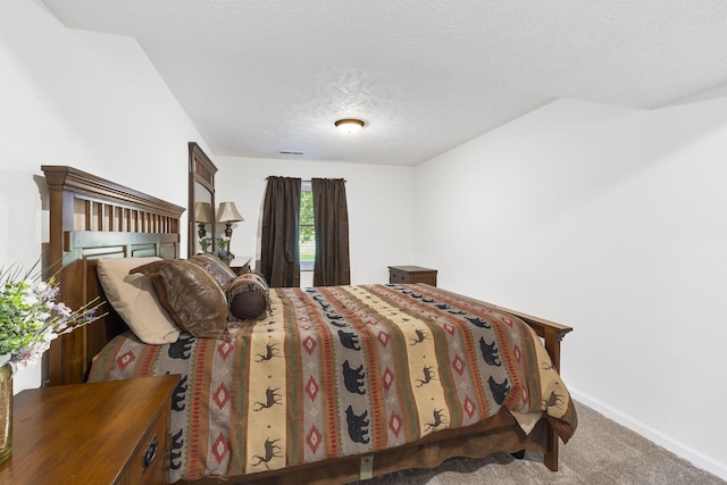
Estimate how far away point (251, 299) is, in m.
1.723
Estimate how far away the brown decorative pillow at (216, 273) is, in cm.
210.2
